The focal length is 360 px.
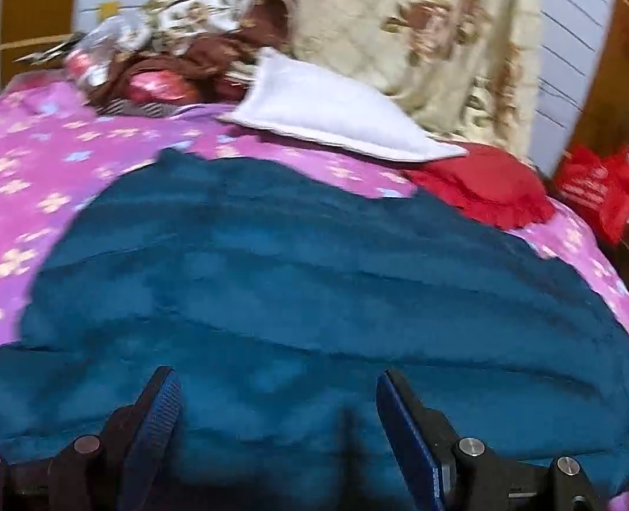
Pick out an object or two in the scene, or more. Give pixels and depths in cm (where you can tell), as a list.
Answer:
- large teal quilted jacket (312, 287)
- red frilled cushion (481, 185): 58.9 cm
- white pillow (335, 112): 63.0 cm
- cream floral quilt (429, 7): 74.9 cm

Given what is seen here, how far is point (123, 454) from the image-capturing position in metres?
0.061

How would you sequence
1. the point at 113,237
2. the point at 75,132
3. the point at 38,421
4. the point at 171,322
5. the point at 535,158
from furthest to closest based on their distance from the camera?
the point at 535,158, the point at 75,132, the point at 113,237, the point at 171,322, the point at 38,421

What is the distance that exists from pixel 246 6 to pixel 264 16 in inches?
2.01

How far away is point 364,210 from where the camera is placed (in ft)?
0.933

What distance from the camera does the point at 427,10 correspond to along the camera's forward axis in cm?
75.4

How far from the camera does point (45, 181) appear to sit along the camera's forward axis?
35.2 centimetres

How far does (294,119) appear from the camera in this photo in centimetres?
59.5

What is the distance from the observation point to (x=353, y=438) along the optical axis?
12.9 centimetres

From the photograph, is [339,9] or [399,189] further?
[339,9]

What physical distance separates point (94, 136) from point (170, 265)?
452mm

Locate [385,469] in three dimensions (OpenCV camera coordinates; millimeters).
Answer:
(30, 82, 122)

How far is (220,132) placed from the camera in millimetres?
581

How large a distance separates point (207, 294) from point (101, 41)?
84.3 cm

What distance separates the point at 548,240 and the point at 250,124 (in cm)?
59.2

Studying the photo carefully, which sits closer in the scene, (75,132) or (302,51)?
(75,132)

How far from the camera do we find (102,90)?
63.7 cm

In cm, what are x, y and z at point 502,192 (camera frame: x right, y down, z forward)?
(34.7, -12.2, 59.6)
